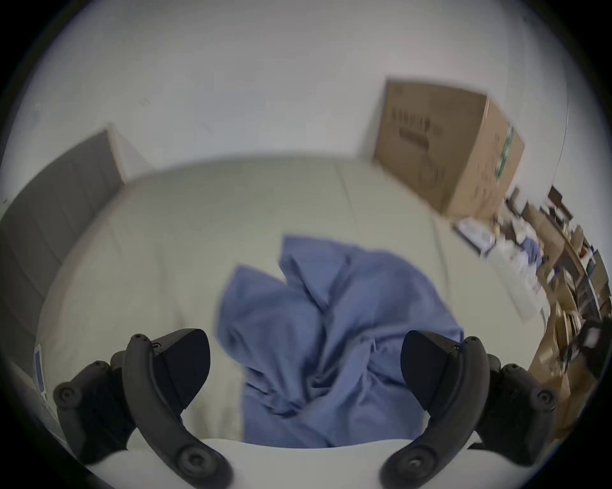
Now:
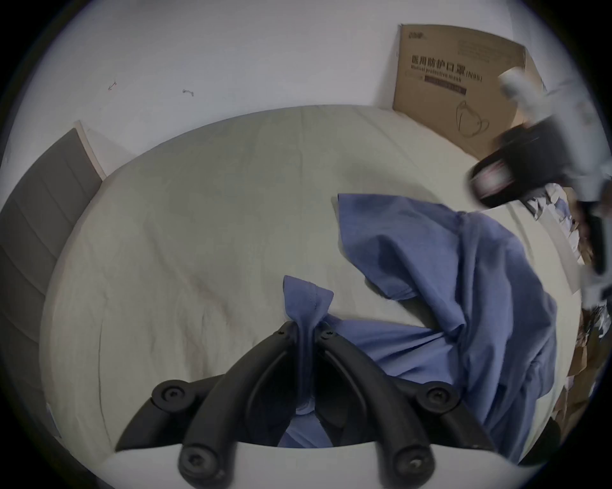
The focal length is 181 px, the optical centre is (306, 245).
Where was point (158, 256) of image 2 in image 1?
[180, 247]
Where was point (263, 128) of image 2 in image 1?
[258, 173]
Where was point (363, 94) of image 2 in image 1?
[348, 145]
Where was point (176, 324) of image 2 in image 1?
[186, 280]
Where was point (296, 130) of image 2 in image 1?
[279, 179]
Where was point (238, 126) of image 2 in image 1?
[241, 167]
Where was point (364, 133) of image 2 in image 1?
[327, 186]
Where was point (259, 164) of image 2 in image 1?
[247, 203]
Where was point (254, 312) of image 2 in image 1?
[226, 278]
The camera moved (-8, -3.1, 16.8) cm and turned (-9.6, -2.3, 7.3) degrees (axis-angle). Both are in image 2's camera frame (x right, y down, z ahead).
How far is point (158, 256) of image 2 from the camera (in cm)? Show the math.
Same point in image 1: (180, 247)
Lens distortion: too large to triangulate
Depth by eye: about 17.4 cm
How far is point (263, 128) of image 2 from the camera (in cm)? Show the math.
Same point in image 1: (258, 173)
Lens distortion: too large to triangulate
Depth by eye: about 41.3 cm
